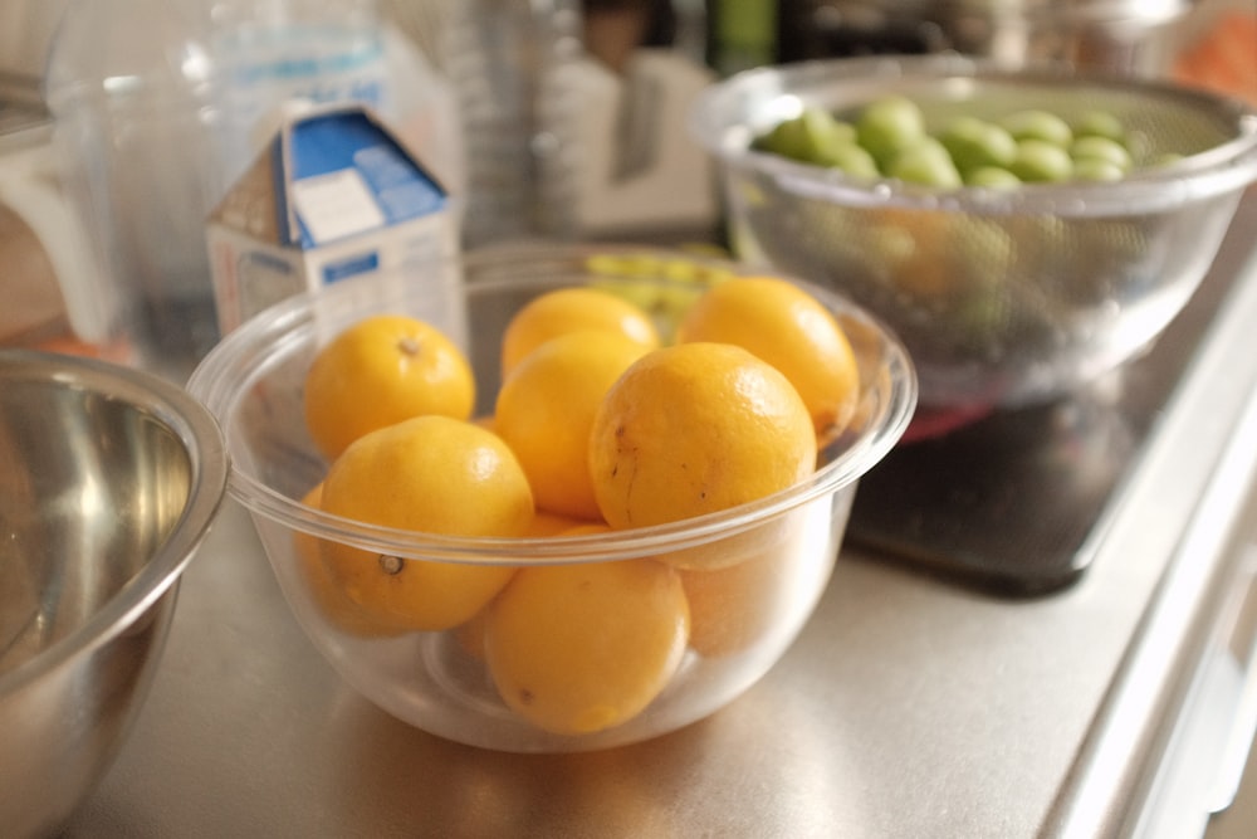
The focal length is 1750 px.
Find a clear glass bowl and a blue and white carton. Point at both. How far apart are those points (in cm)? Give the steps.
Clear glass bowl: pixel (445, 659), depth ≈ 54.2 cm
Blue and white carton: pixel (332, 218), depth ≈ 67.4 cm
Difference across the image ≈ 16.2 cm
Depth difference = 67.4 - 54.2 = 13.2 cm
Total distance = √(difference across the image² + depth difference²) = √(16.2² + 13.2²) = 20.9 cm
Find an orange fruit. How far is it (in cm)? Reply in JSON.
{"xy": [695, 435], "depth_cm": 51.1}
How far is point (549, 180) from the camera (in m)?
0.985
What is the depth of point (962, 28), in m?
1.000
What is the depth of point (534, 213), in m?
0.987
